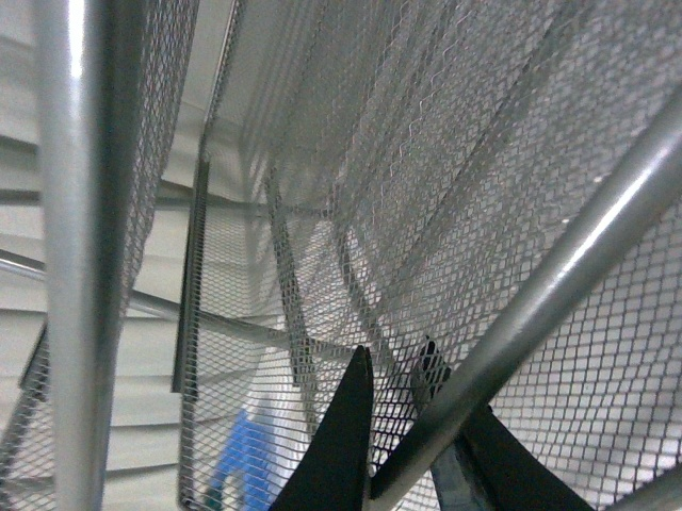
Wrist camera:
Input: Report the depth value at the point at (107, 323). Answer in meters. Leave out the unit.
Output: 0.078
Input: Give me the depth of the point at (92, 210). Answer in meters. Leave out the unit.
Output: 0.065
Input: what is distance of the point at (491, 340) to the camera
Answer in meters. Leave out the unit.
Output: 0.068
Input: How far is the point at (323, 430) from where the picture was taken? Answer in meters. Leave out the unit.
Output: 0.070
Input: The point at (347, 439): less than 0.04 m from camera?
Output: No.
